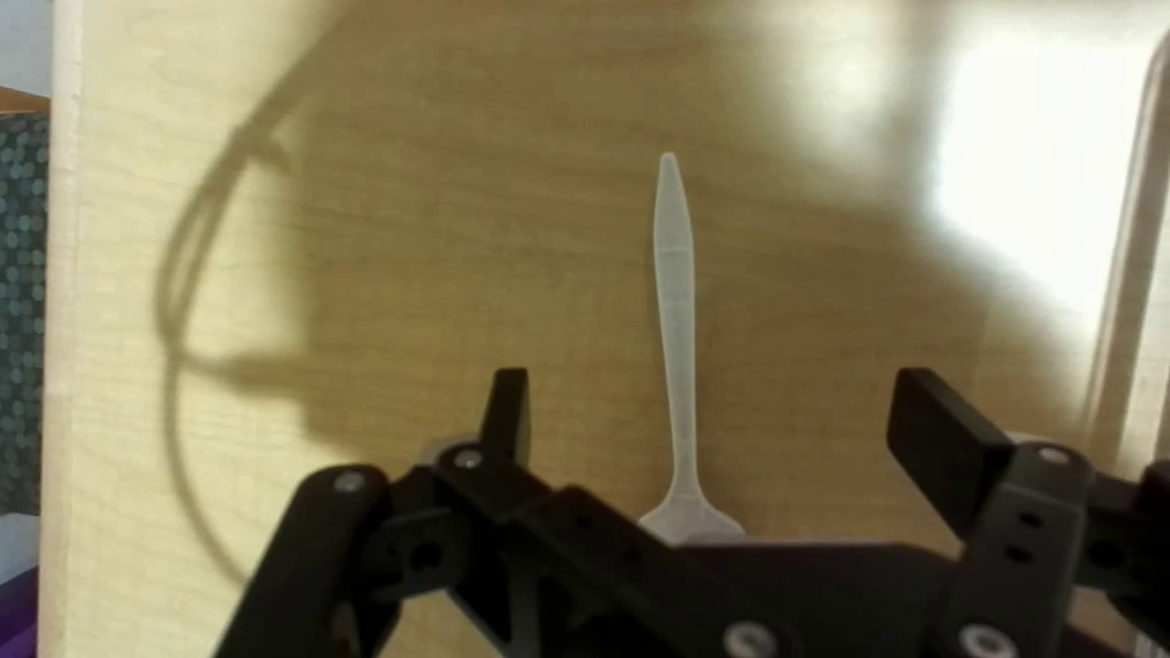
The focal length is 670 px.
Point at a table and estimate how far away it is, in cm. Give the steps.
Pixel: (411, 229)
Edge pixels: (47, 329), (1097, 329)
Apparent size = 1097 - 47 = 1050 px
Real size ≈ 32.9 cm
Depth = focal length * real size / apparent size = 670 * 32.9 / 1050 = 21.0 cm
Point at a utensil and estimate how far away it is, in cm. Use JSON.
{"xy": [676, 302], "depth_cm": 19.2}
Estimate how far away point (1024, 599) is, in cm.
7.5
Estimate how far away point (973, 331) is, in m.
0.18
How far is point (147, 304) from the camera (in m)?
0.23
